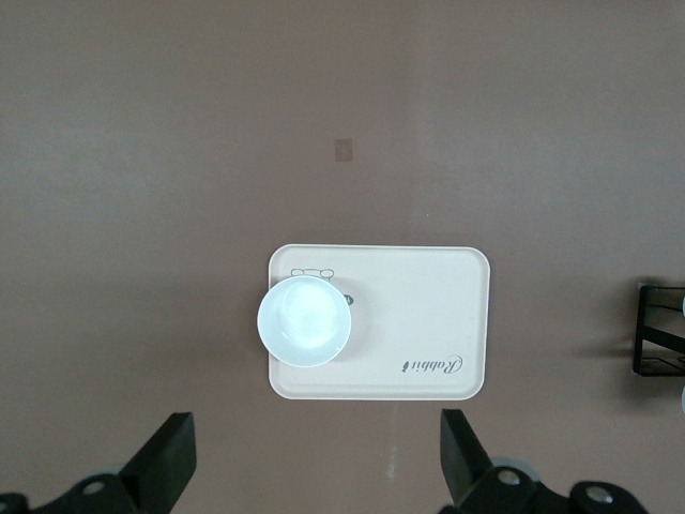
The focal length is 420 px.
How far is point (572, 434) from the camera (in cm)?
61.0
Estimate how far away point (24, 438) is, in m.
0.594
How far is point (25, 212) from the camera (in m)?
0.564
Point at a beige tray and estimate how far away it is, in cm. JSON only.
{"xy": [428, 311], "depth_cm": 58.7}
